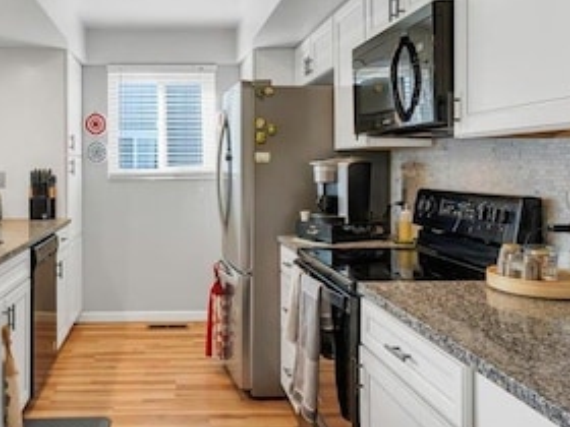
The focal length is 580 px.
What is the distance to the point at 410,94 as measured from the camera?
2.09 meters

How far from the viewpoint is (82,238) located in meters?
4.59

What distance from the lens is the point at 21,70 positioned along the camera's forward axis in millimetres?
3806

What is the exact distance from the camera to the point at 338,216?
2.97m

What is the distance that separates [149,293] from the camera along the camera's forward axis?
4.75m

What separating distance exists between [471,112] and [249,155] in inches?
60.0

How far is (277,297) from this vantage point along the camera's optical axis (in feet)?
10.8

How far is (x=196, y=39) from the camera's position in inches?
183

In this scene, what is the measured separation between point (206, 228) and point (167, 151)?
0.72 m

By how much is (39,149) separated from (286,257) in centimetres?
201

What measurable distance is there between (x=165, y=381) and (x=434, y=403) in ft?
7.74

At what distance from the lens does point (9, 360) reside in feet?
7.74

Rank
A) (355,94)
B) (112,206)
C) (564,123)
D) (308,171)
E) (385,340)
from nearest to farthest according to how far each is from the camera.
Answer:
(564,123) < (385,340) < (355,94) < (308,171) < (112,206)

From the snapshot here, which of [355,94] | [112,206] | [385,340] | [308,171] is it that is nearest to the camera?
[385,340]

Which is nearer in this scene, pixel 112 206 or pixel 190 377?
pixel 190 377

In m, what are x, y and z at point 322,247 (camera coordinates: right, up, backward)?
(0.15, -0.14, -2.73)

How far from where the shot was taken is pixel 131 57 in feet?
14.9

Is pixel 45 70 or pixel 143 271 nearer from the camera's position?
pixel 45 70

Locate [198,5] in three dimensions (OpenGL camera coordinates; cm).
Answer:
(-62, 149, -396)

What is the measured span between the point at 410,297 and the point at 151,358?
8.46 ft

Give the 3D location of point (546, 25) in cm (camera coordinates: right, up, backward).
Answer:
(62, 47, -150)

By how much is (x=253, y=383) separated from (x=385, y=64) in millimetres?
1916

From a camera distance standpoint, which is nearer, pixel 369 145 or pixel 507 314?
pixel 507 314
